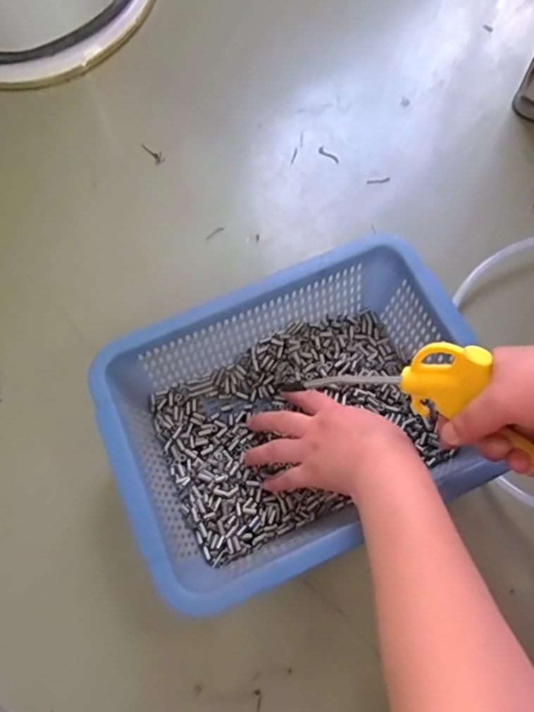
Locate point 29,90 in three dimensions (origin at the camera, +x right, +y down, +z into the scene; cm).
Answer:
(-30.4, -33.9, 70.8)

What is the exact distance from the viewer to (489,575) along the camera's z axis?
0.481 meters

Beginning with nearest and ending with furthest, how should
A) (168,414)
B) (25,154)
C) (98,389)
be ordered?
(98,389) < (168,414) < (25,154)

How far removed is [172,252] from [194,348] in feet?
0.549

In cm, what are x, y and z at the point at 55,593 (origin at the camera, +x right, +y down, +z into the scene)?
(-18.6, 20.8, 48.6)

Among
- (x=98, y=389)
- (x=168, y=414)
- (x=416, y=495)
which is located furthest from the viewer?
(x=168, y=414)

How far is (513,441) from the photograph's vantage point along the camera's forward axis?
37.0 cm

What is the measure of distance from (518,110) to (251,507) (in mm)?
567

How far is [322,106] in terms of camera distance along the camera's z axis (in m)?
0.699

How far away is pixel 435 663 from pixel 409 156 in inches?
21.99

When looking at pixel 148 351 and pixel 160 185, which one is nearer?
pixel 148 351

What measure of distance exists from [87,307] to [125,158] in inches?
7.73

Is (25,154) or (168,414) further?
(25,154)

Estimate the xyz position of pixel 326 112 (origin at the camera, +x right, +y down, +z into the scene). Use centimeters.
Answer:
(7.5, -30.5, 69.5)

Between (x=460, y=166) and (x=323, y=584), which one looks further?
(x=460, y=166)

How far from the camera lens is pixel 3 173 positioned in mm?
664

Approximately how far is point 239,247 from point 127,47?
1.202 ft

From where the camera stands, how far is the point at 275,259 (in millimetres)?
615

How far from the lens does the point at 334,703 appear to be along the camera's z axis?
45.2cm

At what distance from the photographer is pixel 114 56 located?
0.759 meters

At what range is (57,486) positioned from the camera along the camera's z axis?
52.7 cm

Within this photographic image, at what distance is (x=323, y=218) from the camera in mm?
627

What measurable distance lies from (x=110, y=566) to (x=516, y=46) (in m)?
0.792
